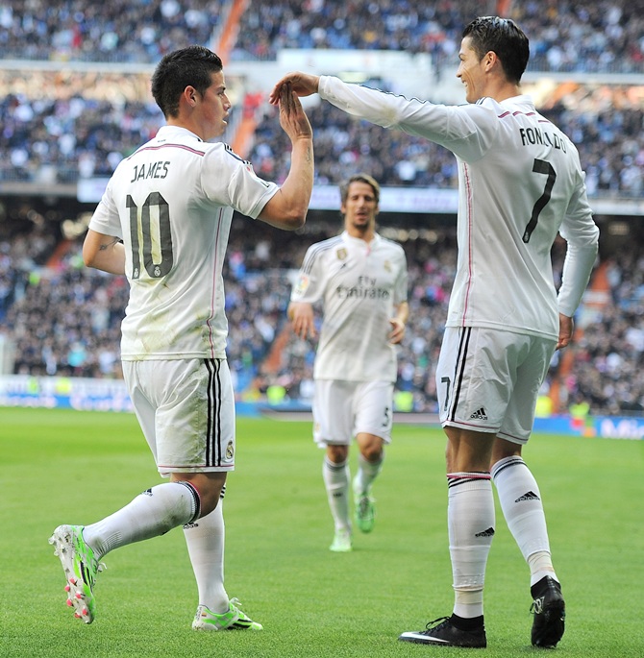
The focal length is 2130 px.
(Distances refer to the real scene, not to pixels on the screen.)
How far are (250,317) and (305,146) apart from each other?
59.2 meters

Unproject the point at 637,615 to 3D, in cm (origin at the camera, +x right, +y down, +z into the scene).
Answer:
(159, 144, 1072)

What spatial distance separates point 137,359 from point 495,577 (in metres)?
5.19

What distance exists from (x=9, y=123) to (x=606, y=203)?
22.7 m

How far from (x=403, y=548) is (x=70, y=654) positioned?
8.62m

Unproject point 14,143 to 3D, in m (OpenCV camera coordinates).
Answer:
(-11.02, -6.65, 76.37)

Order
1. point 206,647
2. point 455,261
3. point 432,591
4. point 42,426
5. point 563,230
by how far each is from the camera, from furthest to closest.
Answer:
point 455,261, point 42,426, point 432,591, point 563,230, point 206,647

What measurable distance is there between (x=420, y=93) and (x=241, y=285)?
1097 centimetres

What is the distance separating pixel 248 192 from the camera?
27.0 feet

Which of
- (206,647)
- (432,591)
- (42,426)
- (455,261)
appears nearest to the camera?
(206,647)

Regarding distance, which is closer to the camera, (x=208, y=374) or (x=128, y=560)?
(x=208, y=374)

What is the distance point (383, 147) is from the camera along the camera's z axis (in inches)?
2857

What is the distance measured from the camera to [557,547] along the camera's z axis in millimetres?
16750

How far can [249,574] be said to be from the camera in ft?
41.9

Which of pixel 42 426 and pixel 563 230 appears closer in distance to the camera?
pixel 563 230

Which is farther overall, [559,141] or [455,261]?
[455,261]

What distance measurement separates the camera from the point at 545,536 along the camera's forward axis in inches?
362

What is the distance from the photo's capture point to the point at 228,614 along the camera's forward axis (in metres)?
9.03

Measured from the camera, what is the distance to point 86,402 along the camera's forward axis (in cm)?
6191

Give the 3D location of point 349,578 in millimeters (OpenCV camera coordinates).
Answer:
(164, 1497, 12750)

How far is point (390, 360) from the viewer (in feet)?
56.4

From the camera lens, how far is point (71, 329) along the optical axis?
6769 cm

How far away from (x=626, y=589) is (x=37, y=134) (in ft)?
215
